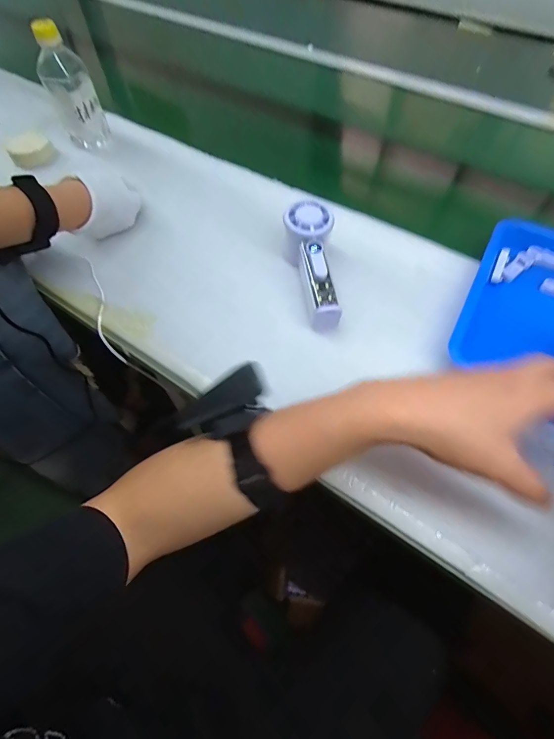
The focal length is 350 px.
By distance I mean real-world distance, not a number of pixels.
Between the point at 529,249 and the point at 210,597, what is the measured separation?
0.809m

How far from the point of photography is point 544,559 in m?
0.283

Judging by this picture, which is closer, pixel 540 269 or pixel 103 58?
pixel 540 269

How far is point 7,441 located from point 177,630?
46.9 cm

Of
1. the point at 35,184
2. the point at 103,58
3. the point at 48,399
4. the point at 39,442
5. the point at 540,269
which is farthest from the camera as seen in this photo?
the point at 103,58

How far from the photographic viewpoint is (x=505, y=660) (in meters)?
0.571

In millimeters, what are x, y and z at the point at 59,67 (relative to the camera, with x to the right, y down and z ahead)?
(-292, -405, 475)

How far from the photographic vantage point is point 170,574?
697mm

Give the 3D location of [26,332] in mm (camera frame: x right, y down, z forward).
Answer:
(-311, -46, 441)

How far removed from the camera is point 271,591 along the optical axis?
2.452 ft

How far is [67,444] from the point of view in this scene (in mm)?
647

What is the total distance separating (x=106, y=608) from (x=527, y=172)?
45.76 inches

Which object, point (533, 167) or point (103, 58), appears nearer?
point (533, 167)

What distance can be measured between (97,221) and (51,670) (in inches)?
27.69

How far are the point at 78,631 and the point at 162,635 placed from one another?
0.147 metres

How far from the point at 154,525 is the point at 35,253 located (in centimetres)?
34.4

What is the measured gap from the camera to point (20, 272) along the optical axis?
40.6 cm

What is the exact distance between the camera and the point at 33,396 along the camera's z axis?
19.69 inches

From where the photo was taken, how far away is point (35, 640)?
0.581m

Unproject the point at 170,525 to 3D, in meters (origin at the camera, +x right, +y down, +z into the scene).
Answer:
(-0.080, 0.117, 0.265)

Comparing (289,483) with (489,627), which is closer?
(289,483)

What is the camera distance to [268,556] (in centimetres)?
76.6

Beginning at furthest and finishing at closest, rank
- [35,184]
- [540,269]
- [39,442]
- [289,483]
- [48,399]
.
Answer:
[39,442], [48,399], [540,269], [35,184], [289,483]
